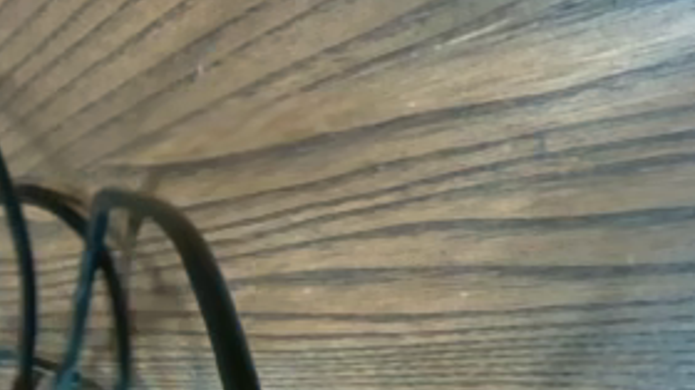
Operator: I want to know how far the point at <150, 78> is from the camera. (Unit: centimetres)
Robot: 19.1
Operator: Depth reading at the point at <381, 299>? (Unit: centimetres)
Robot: 17.5
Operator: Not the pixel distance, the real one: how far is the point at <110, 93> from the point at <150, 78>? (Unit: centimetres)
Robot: 1.7
